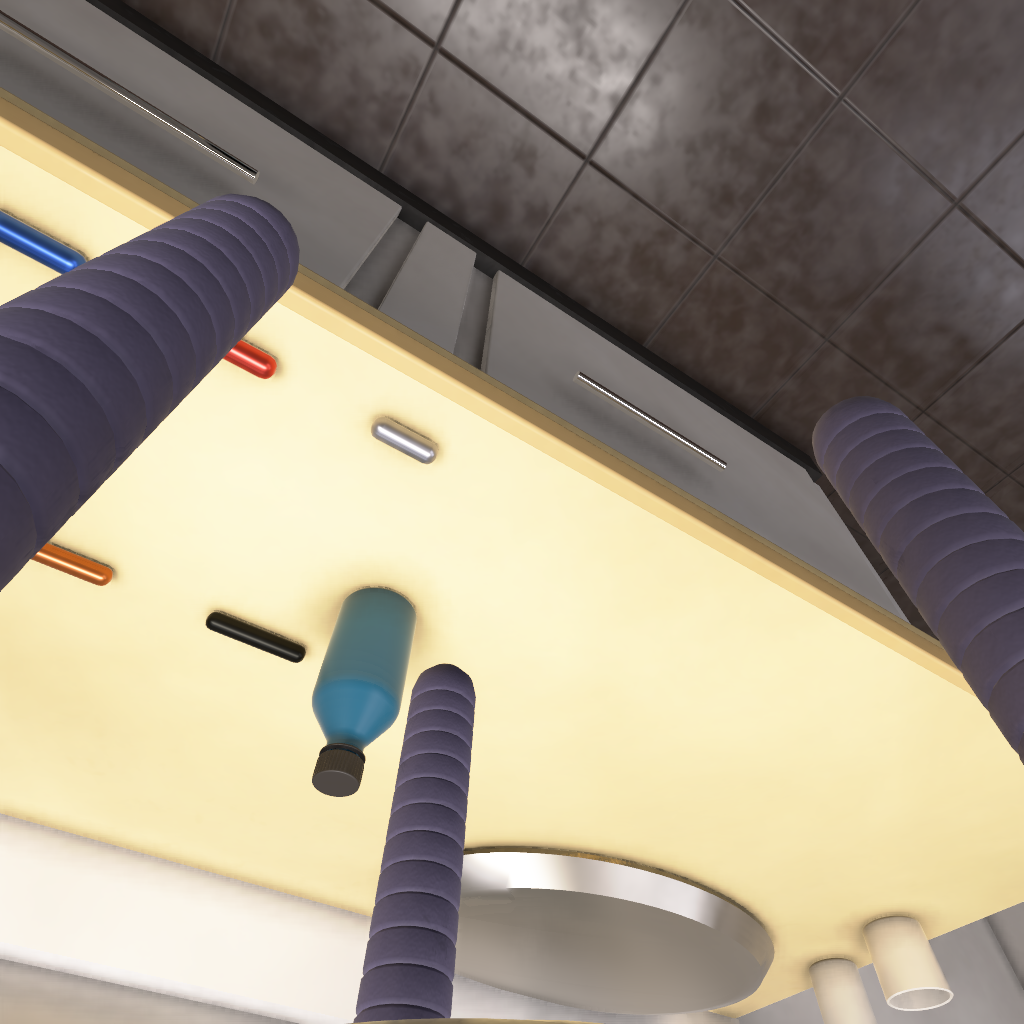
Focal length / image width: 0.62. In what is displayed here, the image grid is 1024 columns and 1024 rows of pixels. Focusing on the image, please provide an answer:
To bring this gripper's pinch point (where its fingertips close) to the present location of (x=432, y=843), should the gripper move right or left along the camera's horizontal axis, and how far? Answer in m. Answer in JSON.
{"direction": "left", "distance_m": 0.018}

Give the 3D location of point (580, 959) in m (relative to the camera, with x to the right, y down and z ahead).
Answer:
(0.092, 0.604, 0.878)

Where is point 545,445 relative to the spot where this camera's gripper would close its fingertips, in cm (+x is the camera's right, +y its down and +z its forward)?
(2.2, -4.0, 32.4)

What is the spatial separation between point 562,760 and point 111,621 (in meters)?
0.46

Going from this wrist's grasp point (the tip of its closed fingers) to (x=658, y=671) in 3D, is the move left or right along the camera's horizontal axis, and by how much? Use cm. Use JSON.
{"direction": "right", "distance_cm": 13.4}

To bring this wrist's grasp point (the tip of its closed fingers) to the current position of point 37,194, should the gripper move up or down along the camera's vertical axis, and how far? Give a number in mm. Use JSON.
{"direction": "up", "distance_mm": 175}

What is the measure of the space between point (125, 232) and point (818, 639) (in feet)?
1.98

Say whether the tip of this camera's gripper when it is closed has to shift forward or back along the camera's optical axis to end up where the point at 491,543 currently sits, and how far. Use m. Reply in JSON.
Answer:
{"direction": "forward", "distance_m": 0.377}

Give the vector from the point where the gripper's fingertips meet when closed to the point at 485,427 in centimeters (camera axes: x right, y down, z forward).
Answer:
(-2.1, -5.2, 31.6)

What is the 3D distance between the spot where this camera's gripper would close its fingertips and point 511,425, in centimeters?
31.9

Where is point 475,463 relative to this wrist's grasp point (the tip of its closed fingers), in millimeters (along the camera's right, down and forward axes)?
(-29, -28, 334)

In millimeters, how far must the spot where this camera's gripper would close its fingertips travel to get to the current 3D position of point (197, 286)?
78

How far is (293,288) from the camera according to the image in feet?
1.32

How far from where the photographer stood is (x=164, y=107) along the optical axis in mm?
821

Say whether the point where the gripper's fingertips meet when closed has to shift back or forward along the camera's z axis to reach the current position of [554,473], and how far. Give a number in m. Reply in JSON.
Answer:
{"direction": "forward", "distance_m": 0.338}

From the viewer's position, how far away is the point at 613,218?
3.911ft

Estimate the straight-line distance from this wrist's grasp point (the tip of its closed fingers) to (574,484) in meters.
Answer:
0.35

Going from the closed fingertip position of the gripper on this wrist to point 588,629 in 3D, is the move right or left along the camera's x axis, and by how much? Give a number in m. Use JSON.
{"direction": "right", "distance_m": 0.066}

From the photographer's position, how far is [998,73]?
105.4cm

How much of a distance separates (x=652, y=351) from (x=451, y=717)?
127.9 cm
